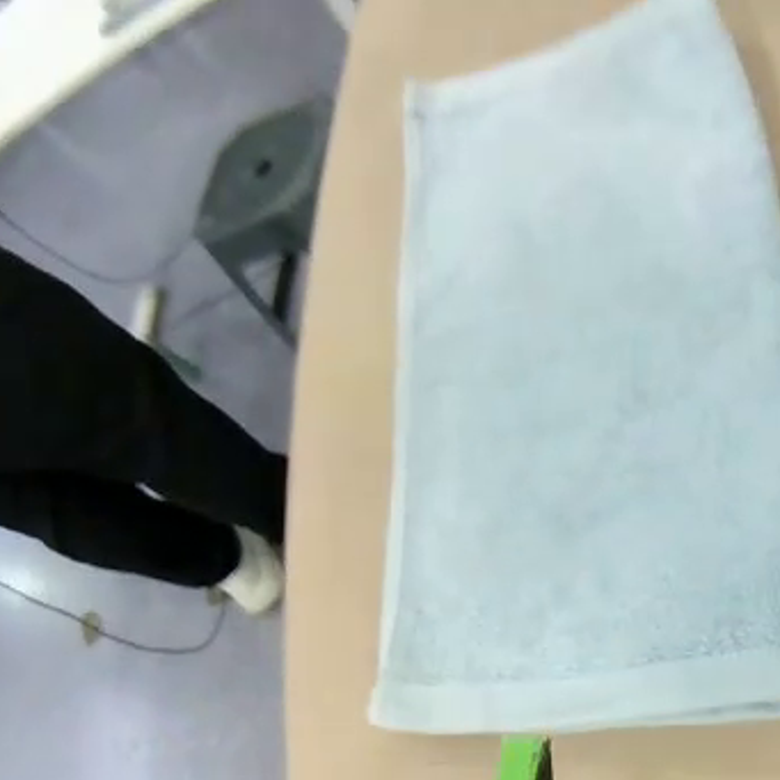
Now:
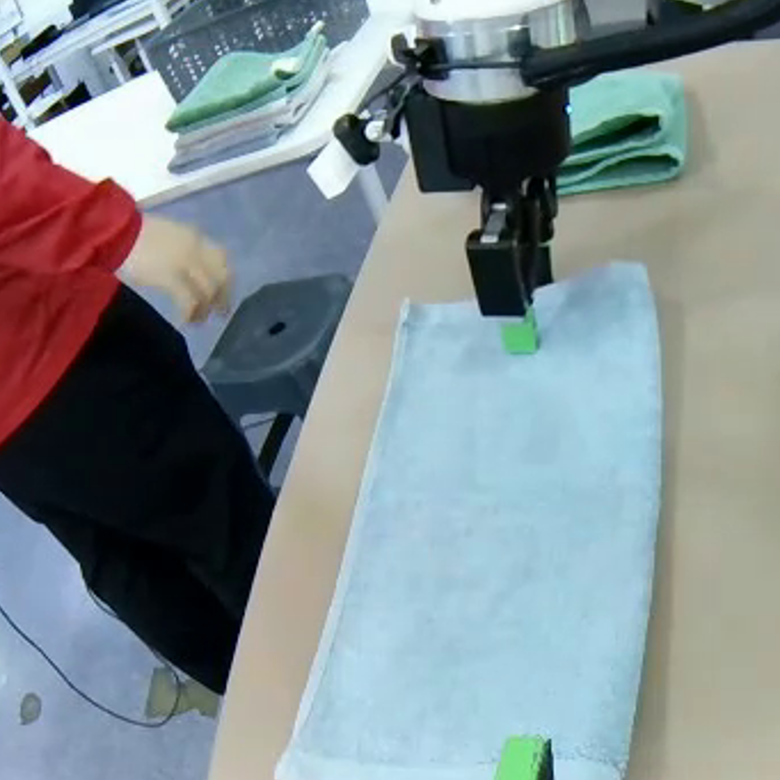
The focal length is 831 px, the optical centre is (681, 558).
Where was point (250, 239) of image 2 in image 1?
[216, 83]
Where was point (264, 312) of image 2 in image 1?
[246, 154]
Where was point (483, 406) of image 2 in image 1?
[534, 193]
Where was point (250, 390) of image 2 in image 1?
[245, 240]
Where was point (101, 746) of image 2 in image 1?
[171, 646]
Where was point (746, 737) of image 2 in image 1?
out of view
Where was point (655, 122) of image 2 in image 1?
out of view
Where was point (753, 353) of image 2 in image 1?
out of view
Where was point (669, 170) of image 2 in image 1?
out of view
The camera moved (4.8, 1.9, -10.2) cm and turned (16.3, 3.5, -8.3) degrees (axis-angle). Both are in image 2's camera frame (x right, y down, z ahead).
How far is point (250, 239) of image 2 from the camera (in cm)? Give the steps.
In image 1: (216, 83)
Lens distortion: too large to triangulate
Estimated depth: about 232.5 cm
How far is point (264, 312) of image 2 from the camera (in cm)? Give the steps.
In image 1: (246, 154)
Lens distortion: too large to triangulate
Estimated depth: about 135.5 cm
